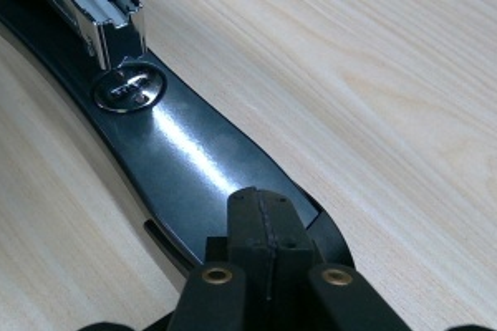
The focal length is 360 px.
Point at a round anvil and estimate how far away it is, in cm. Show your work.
Pixel: (131, 86)
Opposite edges: (94, 100), (163, 77)
Span in the image = sqrt((163 - 94)^2 + (100 - 77)^2) = 73 px
Actual span ≈ 2.8 cm
Distance from the camera = focal length * actual span / span in the image = 360 * 2.8 / 73 = 13.8 cm
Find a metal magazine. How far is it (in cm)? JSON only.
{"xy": [106, 27], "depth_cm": 11.3}
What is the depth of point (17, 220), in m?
0.125
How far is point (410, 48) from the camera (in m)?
0.191
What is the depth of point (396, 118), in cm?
16.6
